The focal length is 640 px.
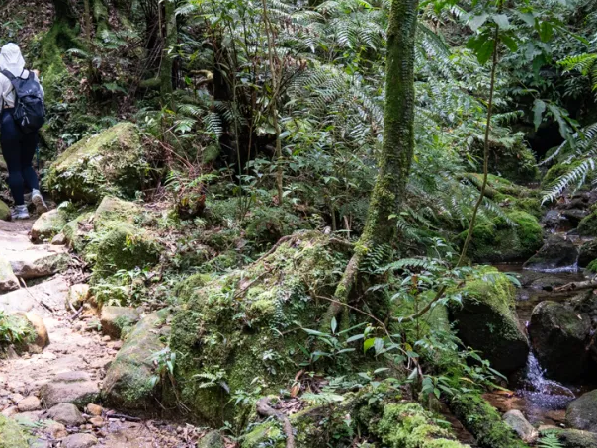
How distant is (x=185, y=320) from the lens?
454 centimetres

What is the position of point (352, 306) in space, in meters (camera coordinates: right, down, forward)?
(0.34, 0.52, 4.27)

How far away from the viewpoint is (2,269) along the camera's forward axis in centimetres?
590

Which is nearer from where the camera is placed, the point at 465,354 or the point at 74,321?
the point at 465,354

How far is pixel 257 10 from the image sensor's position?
5.78 meters

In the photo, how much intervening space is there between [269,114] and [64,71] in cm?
507

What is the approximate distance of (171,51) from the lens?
752 centimetres

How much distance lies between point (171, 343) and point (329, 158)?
2.17m

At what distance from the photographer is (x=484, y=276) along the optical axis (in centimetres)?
419

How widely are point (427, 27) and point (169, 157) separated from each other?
3.56 meters

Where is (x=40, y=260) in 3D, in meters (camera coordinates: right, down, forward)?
(-2.63, 0.37, 6.33)

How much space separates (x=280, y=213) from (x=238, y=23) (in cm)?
194

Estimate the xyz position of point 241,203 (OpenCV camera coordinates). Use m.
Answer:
(-0.56, -0.21, 6.19)

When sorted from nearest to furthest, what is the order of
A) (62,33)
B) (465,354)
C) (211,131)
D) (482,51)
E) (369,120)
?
(482,51), (465,354), (369,120), (211,131), (62,33)

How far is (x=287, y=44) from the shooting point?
5988 mm

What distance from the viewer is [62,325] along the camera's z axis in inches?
222

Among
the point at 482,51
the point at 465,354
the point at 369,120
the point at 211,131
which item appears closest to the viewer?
the point at 482,51

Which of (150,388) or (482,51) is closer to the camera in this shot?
(482,51)

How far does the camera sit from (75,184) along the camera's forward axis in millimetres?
7477

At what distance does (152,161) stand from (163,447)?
13.9 feet

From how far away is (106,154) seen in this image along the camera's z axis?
24.8ft

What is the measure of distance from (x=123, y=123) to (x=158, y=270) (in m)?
2.85

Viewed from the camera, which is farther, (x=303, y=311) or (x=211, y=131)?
(x=211, y=131)
